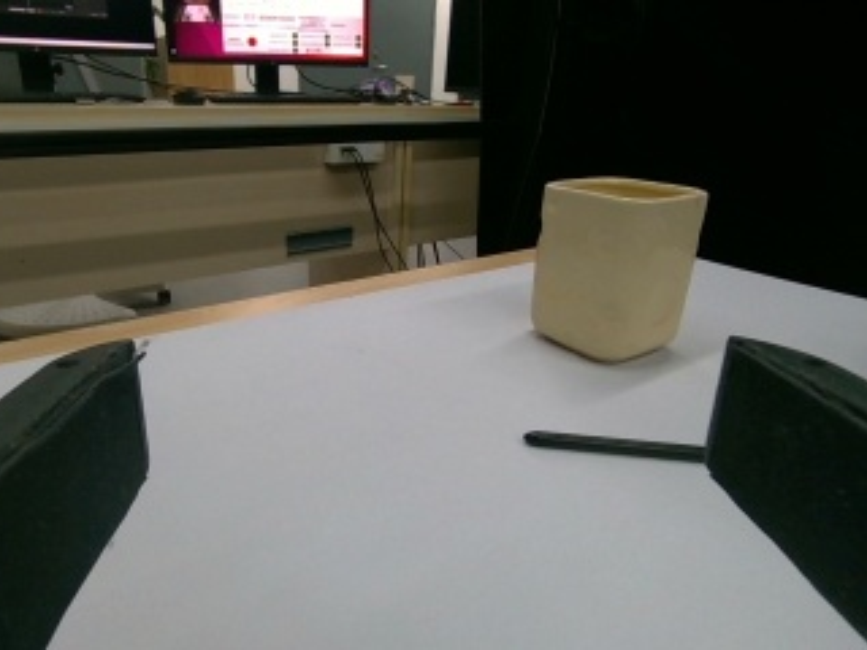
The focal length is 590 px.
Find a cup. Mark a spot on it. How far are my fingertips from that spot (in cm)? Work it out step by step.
Where the fingertips would meet: at (411, 363), depth ~ 11.4 cm
Cup: at (616, 245), depth ~ 35.6 cm
Forward = object depth - fingertip depth = 35.6 - 11.4 = 24.2 cm
Right of the fingertips ~ 14.5 cm
Down from the fingertips ~ -5.6 cm
Distance = sqrt(forward**2 + right**2 + down**2) = sqrt(24.2**2 + 14.5**2 + (-5.6)**2) = 28.8 cm
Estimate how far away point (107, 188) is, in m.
1.338
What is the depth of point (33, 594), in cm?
6.2
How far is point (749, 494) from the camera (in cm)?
8.6
